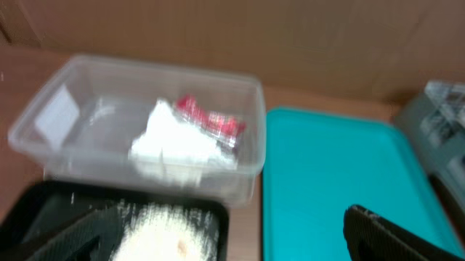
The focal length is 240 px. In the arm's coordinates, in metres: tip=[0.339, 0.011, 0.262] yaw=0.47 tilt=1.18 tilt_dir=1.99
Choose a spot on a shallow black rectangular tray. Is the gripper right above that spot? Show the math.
Shallow black rectangular tray: pixel (46, 207)
Going straight down, the gripper lands: below the picture
Error right in the picture ≈ -0.228 m
Error up in the picture ≈ 0.096 m
Picture right, in the arm's axes = (cos(yaw), sin(yaw)) = (cos(0.47), sin(0.47)) = (0.892, 0.453)
Picture up, in the arm's axes = (-sin(yaw), cos(yaw)) = (-0.453, 0.892)
Move = error right · picture right + error up · picture up = -0.228 · (0.892, 0.453) + 0.096 · (-0.453, 0.892) = (-0.247, -0.018) m
New position = tip + move = (0.339, 0.011) + (-0.247, -0.018) = (0.092, -0.007) m
Length of the move = √((-0.247)² + (-0.018)²) = 0.248 m
Lined up (within 0.02 m)? 0.248 ≥ 0.02, so no
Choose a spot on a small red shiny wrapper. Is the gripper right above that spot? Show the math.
Small red shiny wrapper: pixel (221, 125)
Going straight down, the gripper lands: below the picture
Error right in the picture ≈ 0.011 m
Error up in the picture ≈ 0.255 m
Picture right, in the arm's axes = (cos(yaw), sin(yaw)) = (cos(0.47), sin(0.47)) = (0.892, 0.453)
Picture up, in the arm's axes = (-sin(yaw), cos(yaw)) = (-0.453, 0.892)
Move = error right · picture right + error up · picture up = 0.011 · (0.892, 0.453) + 0.255 · (-0.453, 0.892) = (-0.106, 0.232) m
New position = tip + move = (0.339, 0.011) + (-0.106, 0.232) = (0.233, 0.243) m
Length of the move = √((-0.106)² + 0.232²) = 0.255 m
Lined up (within 0.02 m)? 0.255 ≥ 0.02, so no
